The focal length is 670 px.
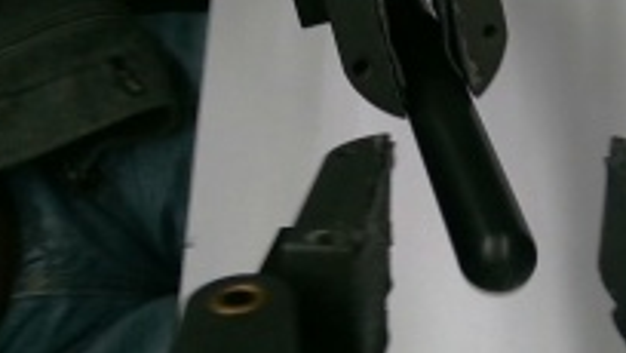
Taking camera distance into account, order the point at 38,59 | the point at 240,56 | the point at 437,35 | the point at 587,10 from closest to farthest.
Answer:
the point at 437,35
the point at 587,10
the point at 240,56
the point at 38,59

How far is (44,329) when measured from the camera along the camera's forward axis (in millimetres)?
313

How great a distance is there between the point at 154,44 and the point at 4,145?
0.087 meters

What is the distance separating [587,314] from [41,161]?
0.252 m

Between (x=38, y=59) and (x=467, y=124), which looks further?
(x=38, y=59)

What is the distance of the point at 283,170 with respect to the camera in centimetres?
23.1

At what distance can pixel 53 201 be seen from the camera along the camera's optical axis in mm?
327

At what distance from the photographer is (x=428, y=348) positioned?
0.199 metres

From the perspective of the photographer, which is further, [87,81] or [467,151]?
[87,81]

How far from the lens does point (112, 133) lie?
0.339m

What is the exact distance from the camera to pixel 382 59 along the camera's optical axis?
10.8 centimetres

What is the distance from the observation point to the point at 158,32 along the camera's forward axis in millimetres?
367

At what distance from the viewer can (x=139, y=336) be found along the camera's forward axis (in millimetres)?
325

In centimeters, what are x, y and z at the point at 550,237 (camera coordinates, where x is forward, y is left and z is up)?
(20.0, -7.4, -1.9)

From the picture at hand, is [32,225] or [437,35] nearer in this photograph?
[437,35]

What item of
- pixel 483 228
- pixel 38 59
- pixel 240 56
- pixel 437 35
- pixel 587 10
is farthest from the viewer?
pixel 38 59

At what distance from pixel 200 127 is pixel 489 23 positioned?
15.2cm

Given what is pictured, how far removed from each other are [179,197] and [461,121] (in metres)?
0.254

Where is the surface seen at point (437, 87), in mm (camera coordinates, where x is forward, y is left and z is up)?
(110, -21, 15)

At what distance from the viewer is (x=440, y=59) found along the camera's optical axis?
0.113 m

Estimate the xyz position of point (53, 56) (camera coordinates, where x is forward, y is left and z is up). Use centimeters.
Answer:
(31.7, 11.3, 5.4)

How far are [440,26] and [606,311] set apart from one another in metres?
0.120

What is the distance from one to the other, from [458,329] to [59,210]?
205 mm
